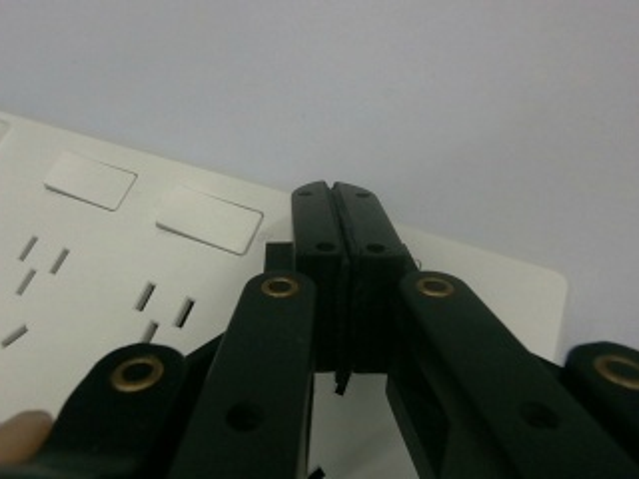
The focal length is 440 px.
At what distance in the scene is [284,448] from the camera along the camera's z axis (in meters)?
0.05

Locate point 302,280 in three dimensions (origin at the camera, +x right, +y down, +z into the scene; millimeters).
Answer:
(-3, 8, 80)

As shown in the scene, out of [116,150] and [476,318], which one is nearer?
[476,318]

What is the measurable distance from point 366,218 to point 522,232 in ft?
0.22

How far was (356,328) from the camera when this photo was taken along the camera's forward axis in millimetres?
88

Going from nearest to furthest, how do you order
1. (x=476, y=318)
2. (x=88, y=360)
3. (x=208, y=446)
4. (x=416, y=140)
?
(x=208, y=446) → (x=476, y=318) → (x=88, y=360) → (x=416, y=140)

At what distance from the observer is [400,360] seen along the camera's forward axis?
0.273 feet

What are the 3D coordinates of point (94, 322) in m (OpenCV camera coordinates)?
(-0.061, 0.023, 0.115)

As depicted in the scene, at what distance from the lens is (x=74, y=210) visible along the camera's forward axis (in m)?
0.13

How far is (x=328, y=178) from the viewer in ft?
0.52

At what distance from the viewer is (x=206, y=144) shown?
0.17 meters

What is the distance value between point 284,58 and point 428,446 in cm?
16.3

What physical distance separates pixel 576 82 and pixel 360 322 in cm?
13.5

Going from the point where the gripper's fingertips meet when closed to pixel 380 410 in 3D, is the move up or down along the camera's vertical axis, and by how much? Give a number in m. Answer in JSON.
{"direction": "down", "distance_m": 0.034}

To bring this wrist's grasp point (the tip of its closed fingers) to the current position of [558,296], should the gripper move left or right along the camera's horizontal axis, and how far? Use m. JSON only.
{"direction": "right", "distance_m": 0.061}

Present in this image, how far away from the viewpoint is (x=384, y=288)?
0.286ft

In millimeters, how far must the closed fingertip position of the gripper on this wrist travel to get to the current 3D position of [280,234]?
16

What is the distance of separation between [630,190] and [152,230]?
149 mm

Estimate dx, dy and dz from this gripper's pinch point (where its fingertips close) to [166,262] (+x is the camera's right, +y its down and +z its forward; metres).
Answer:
(-0.047, 0.004, 0.007)

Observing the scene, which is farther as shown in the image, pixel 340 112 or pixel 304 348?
pixel 340 112

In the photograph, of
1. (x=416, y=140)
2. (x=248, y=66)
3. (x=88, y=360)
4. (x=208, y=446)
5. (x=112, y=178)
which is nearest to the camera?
(x=208, y=446)

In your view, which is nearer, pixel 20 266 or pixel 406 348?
pixel 406 348

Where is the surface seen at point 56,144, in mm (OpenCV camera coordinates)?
(-89, -32, 143)

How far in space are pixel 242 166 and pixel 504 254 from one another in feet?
0.32

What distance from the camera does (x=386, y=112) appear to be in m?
0.17

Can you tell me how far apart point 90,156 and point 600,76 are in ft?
0.59

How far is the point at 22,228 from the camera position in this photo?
12.9 centimetres
